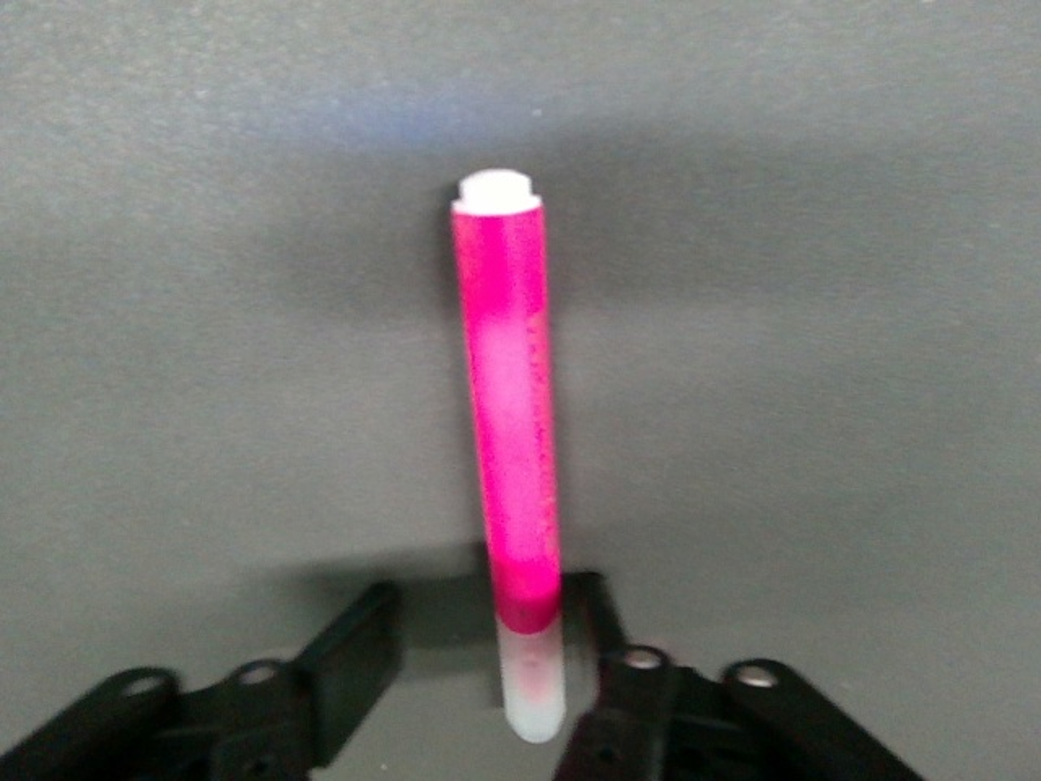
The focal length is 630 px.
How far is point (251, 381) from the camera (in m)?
0.134
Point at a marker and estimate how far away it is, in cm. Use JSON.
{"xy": [496, 212], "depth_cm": 11.0}
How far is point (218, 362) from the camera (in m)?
0.132
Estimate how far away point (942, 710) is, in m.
0.189
